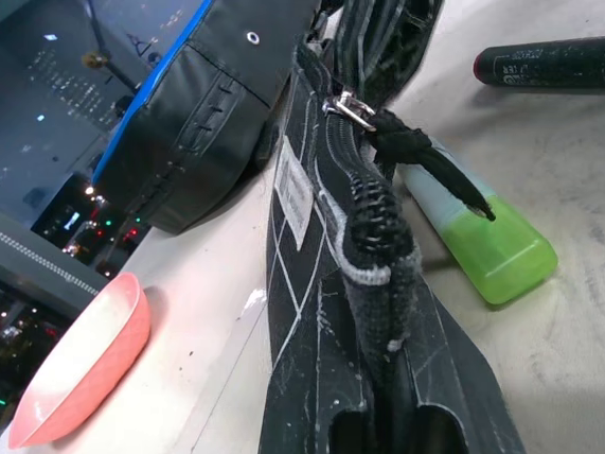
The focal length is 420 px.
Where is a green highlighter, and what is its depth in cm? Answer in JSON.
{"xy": [503, 255], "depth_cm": 12.8}
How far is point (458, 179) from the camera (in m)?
0.12
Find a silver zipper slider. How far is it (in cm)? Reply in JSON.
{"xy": [345, 105], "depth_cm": 10.4}
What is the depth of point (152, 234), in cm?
58.1
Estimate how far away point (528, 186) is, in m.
0.16
